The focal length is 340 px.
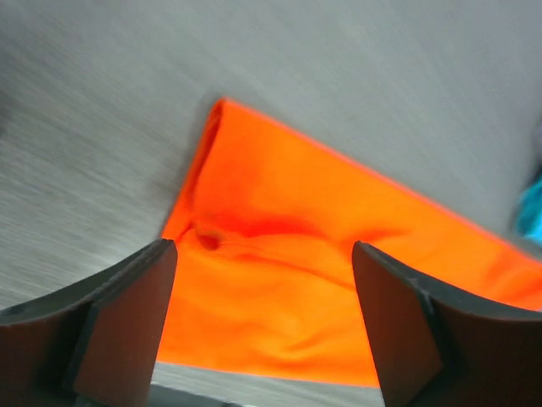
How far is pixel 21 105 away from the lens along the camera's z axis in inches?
7.28

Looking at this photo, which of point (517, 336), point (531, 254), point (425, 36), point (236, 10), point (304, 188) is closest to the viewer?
point (517, 336)

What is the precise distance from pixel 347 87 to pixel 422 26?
0.361ft

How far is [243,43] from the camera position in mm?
239

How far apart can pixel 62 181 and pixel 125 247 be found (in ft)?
0.19

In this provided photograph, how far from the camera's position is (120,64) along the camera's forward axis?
0.670ft

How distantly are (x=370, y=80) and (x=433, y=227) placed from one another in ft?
0.60

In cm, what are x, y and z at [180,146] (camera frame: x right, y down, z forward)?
(-6.2, -3.9, 23.1)

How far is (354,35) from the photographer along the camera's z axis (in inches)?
11.16

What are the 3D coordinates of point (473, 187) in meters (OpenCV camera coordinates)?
(0.250, -0.020, 0.413)

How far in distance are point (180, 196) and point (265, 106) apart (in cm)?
9.3

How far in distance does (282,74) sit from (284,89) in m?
0.01

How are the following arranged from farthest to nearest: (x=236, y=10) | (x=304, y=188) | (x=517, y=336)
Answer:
(x=304, y=188) > (x=236, y=10) > (x=517, y=336)

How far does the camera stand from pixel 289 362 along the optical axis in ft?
1.03

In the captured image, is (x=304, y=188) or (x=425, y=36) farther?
(x=425, y=36)

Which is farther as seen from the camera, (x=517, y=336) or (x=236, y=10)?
(x=236, y=10)

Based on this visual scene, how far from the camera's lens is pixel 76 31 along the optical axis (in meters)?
0.19

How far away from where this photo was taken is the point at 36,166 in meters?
0.19

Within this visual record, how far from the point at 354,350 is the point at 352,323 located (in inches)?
1.40

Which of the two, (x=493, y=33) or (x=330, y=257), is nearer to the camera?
(x=330, y=257)

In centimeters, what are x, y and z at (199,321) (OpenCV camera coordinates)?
(-5.5, 9.2, 26.0)

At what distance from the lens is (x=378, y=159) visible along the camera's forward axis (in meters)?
0.32

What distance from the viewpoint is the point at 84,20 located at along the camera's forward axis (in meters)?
0.19
